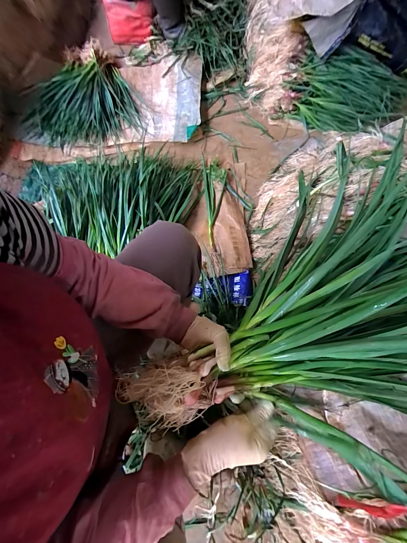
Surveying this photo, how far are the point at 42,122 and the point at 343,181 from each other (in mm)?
1215

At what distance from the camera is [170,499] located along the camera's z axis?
0.942 ft

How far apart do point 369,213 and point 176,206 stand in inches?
24.84

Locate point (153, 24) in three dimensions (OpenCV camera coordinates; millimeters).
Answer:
(-212, -1055, 1052)

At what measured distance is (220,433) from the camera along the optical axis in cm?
32.3

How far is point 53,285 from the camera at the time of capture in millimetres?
289

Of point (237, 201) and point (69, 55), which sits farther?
point (69, 55)

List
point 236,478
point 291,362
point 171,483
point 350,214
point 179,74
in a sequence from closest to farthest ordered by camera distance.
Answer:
point 171,483 < point 291,362 < point 350,214 < point 236,478 < point 179,74

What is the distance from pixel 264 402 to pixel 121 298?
261mm

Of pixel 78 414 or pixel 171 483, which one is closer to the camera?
pixel 78 414

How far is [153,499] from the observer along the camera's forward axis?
285 millimetres

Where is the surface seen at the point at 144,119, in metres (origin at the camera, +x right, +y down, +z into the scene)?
(-0.268, -0.688, 1.115)

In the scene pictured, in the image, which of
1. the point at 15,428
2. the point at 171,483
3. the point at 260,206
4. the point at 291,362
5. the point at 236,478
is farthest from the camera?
the point at 260,206

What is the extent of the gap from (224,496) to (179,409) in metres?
0.511

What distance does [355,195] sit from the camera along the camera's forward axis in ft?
1.526

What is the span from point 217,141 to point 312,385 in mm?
1015

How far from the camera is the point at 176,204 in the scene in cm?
92.1

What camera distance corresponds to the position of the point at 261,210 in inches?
34.83

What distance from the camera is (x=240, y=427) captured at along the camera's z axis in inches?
12.72

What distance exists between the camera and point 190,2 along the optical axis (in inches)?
39.90

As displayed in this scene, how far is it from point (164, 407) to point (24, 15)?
171.3 cm

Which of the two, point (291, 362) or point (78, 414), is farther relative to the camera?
point (291, 362)

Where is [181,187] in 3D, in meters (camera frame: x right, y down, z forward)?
(-0.083, -0.322, 0.947)
